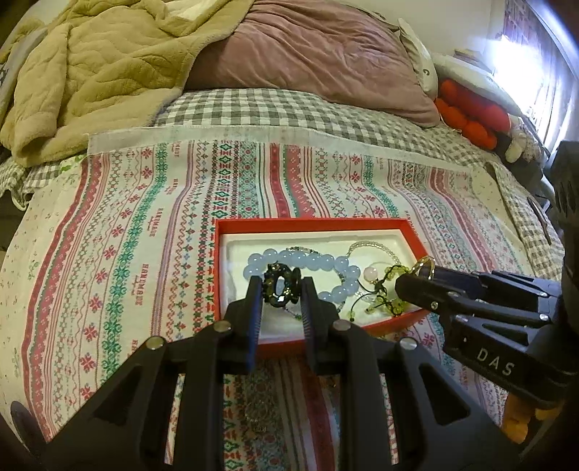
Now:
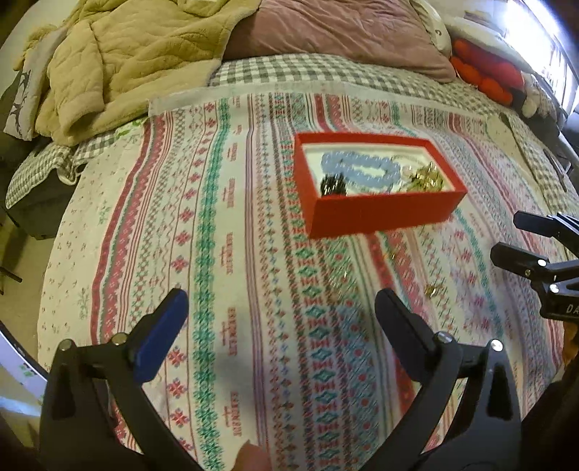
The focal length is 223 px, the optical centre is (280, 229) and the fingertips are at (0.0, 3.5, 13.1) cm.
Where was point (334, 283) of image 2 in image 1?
[252, 419]
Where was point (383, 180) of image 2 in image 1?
[332, 296]
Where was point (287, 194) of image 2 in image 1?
[207, 295]
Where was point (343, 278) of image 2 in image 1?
[264, 412]
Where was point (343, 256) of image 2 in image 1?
[267, 386]
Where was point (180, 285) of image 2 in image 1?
[88, 387]
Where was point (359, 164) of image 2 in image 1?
[303, 266]
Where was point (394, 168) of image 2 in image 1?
[352, 273]
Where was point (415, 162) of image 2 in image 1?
[384, 251]
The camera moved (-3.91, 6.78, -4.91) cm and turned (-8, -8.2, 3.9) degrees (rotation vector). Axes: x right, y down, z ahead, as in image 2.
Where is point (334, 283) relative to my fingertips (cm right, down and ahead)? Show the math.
Match in image 1: (252, 419)
Lens distortion: too large to triangulate
Depth ≈ 17.9 cm
Right of the camera ≈ 4.6 cm
Down from the camera ≈ 4.6 cm
From the fingertips = (right, down, depth) - fingertips = (4.6, 4.6, 17.9) - (0.0, 3.5, 13.1) = (4.6, 1.1, 4.8) cm
Is that point where the fingertips would close? no
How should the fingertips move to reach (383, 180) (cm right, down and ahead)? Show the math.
Match in image 1: (332, 296)
Lens distortion: too large to triangulate
Depth ≈ 19.0 cm
Right of the camera ≈ 9.6 cm
Down from the camera ≈ -4.6 cm
From the fingertips = (right, down, depth) - fingertips = (9.6, -4.6, 19.0) - (0.0, 3.5, 13.1) = (9.6, -8.1, 5.9) cm
Is that point where the fingertips would close? no
